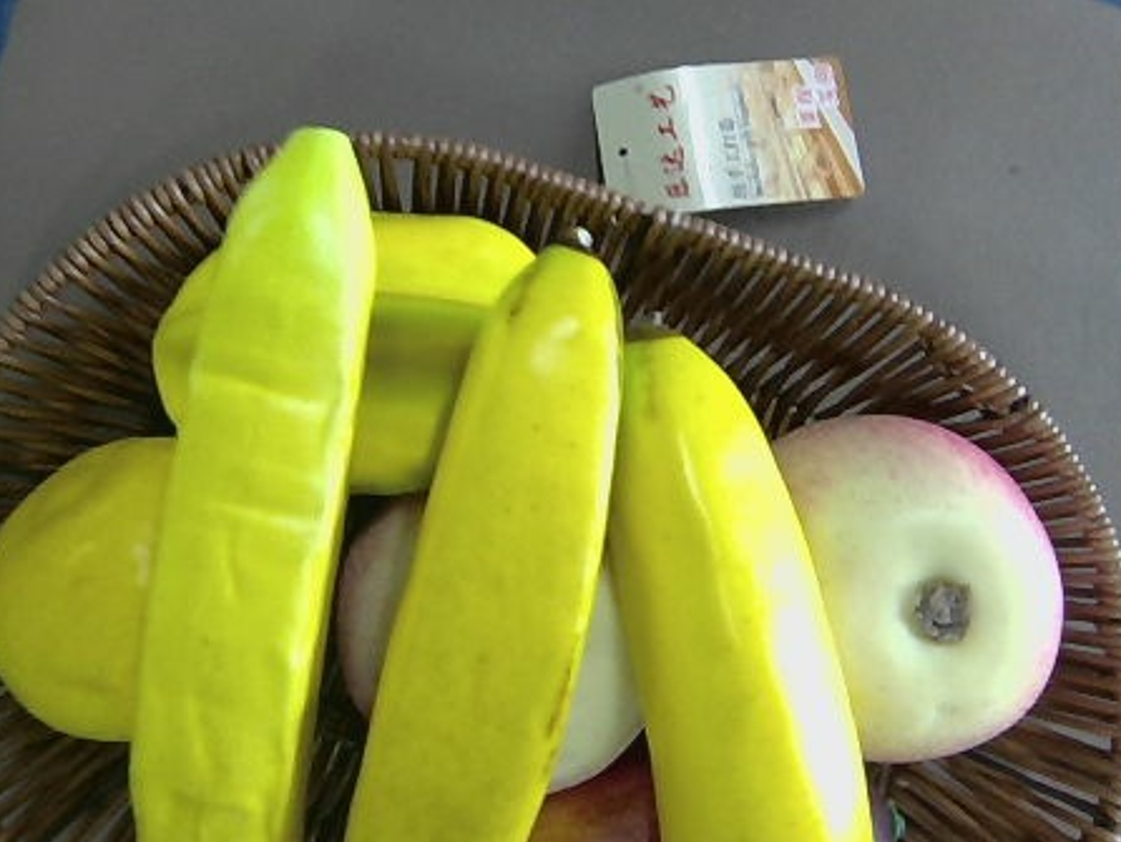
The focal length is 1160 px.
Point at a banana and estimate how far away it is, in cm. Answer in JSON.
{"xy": [730, 639], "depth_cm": 22.9}
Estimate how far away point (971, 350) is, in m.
0.292
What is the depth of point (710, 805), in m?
0.227
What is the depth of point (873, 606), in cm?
25.4
